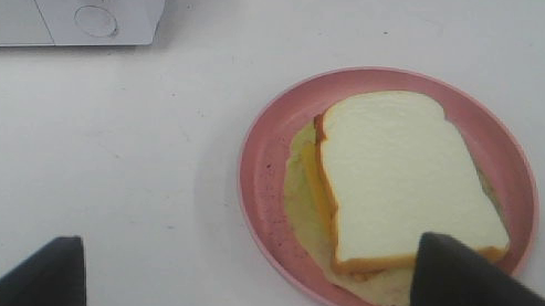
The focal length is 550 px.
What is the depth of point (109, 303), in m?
0.381
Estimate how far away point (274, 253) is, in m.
0.385
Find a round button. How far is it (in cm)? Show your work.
Location: (95, 20)
Opposite edges: (75, 21), (115, 21)
Apparent size = 115 - 75 = 40 px
True size ≈ 3.5 cm
Distance = focal length · true size / apparent size = 550 · 3.5 / 40 = 48.1 cm
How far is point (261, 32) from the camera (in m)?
0.540
